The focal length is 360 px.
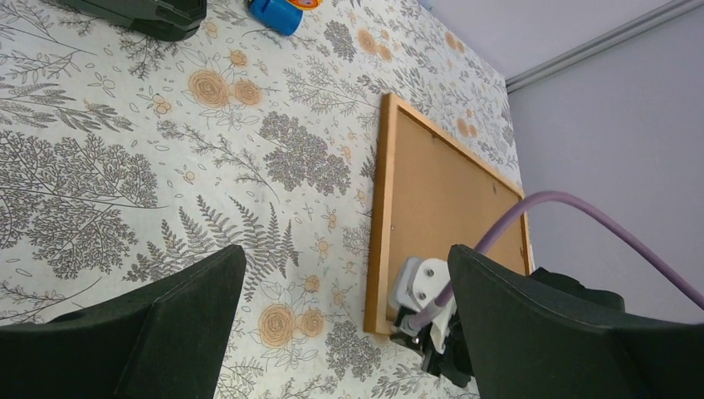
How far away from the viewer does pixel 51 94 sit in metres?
0.260

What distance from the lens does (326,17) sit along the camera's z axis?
0.493 m

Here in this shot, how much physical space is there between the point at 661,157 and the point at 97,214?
0.925 meters

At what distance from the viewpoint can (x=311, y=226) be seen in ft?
1.293

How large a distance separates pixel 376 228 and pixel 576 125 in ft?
2.157

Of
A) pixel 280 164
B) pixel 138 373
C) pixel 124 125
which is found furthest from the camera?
pixel 280 164

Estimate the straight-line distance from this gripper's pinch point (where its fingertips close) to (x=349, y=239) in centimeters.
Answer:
28.0

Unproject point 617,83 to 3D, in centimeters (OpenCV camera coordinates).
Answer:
(58.3, -26.5, 78.0)

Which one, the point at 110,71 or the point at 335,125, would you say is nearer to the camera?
the point at 110,71

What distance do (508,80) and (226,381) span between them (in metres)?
0.961

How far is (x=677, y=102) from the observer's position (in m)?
0.701

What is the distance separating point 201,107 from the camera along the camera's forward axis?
1.106 feet

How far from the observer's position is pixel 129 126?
0.291 m

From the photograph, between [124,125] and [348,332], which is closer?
[124,125]

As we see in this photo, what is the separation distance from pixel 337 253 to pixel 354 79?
0.250m

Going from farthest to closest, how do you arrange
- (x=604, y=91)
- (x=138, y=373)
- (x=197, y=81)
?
(x=604, y=91) > (x=197, y=81) > (x=138, y=373)

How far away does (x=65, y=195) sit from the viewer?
0.252 metres

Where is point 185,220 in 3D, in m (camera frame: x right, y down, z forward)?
(-0.144, 0.015, 0.304)

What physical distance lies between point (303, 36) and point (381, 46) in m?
0.161

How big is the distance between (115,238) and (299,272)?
0.546ft

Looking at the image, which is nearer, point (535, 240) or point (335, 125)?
point (335, 125)

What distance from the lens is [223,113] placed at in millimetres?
352

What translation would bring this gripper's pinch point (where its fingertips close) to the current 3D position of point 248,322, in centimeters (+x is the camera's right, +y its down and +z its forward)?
(-9.3, 8.8, 17.2)

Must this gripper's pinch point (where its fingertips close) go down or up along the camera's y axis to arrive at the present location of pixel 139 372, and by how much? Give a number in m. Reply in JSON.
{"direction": "down", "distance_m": 0.017}

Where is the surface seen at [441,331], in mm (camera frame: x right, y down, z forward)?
(72, 104, 291)

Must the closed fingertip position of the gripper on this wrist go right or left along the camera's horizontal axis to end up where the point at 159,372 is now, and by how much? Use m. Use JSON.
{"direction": "left", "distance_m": 0.043}

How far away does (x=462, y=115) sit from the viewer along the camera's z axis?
70.5cm
